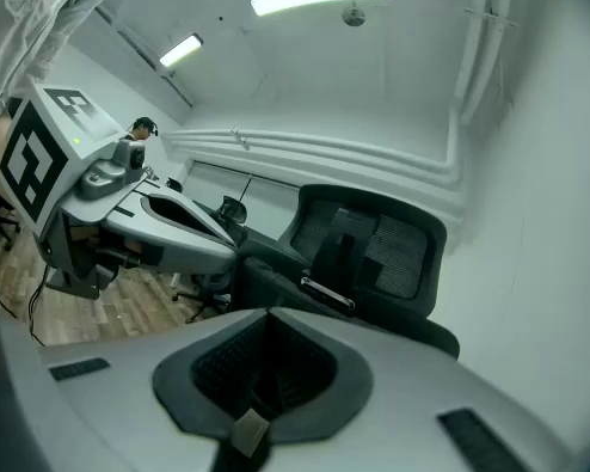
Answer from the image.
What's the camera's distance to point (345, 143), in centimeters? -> 142.0 cm
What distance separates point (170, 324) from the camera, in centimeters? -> 112.9 cm
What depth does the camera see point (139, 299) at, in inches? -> 45.8 in
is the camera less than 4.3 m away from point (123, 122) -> yes
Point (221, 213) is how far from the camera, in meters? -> 1.407 m
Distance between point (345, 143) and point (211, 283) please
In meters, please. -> 1.581 m
